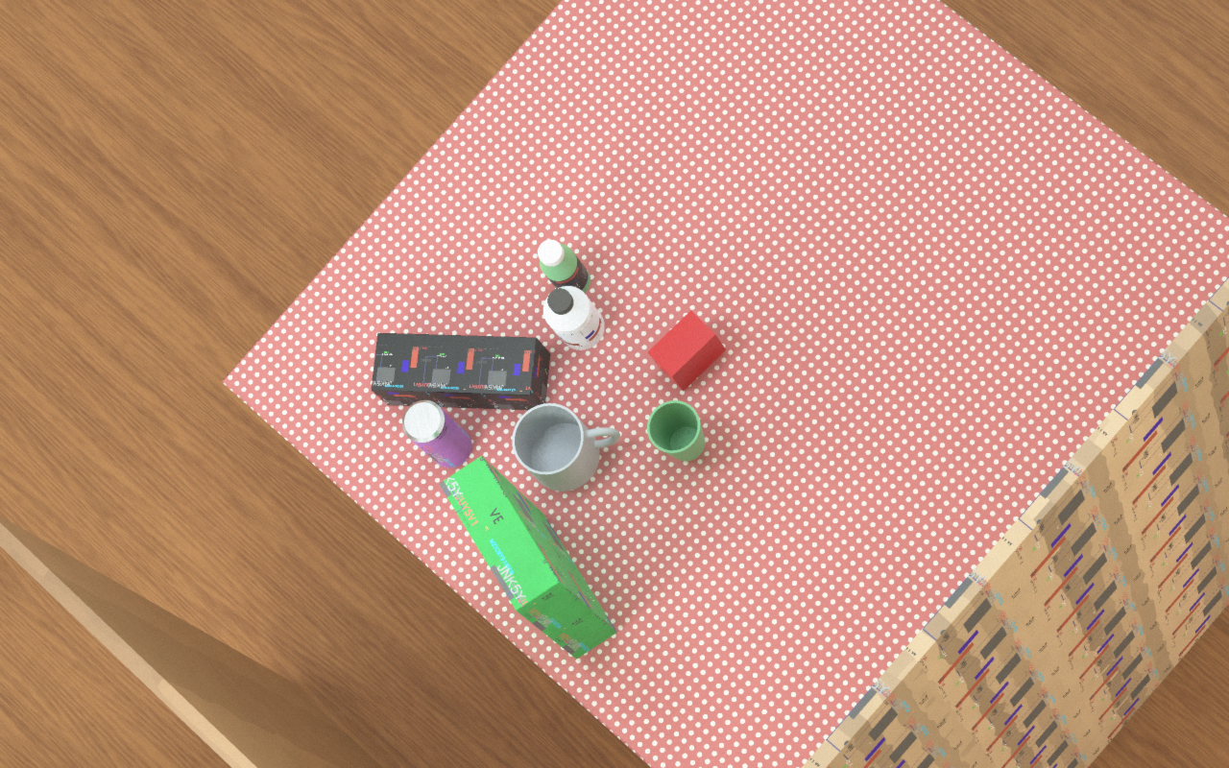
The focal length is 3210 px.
what is distance of the mug at (559, 446) to the camera
[feet]
Answer:
About 13.0ft
Please compute the straight-line distance between the surface at (1215, 601) and the mug at (559, 446). [feet]
Answer:
About 3.7ft
How far back from the lens is the block at (686, 350)? [feet]
Answer:
About 12.7ft
What's the camera's distance to the surface at (1144, 408)? [feet]
Answer:
About 11.3ft
What's the z-distance of the cup at (676, 430) from the camera? [feet]
Answer:
About 12.9ft
Of the surface at (274, 629) and the surface at (670, 364), is the latter farther from the camera? Yes or no?
Answer:
No
what is distance of the bottle at (563, 266) to the camera
[feet]
Answer:
About 12.8ft
please estimate depth for the surface at (1215, 601)
[feet]
Answer:
About 14.9ft
